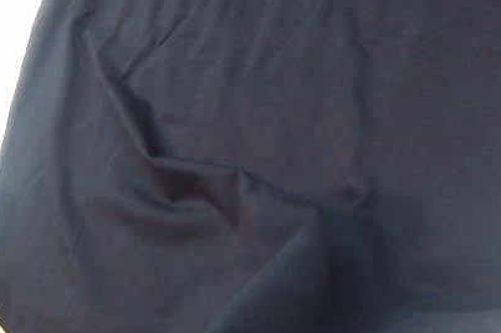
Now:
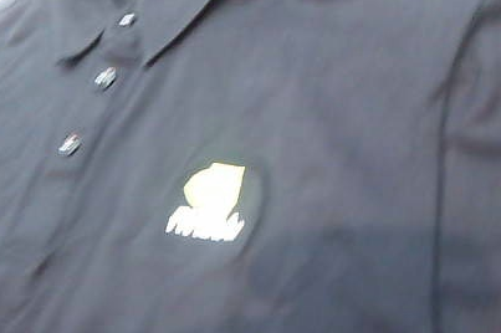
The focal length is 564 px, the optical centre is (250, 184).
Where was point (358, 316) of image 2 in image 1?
out of view
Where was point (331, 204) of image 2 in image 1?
out of view
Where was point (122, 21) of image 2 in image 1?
out of view
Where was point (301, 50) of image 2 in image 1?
out of view
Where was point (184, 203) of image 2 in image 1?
out of view
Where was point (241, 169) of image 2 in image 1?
out of view
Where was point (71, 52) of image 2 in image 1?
out of view
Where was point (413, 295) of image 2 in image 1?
out of view
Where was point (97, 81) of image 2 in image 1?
out of view
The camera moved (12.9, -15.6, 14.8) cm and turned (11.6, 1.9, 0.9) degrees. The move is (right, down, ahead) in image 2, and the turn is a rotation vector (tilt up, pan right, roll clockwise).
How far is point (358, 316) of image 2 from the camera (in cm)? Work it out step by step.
Match in image 1: out of view, so can't triangulate
Depth ≈ 20.7 cm
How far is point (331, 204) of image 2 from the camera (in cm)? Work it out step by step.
Match in image 1: out of view, so can't triangulate
Depth ≈ 23.2 cm
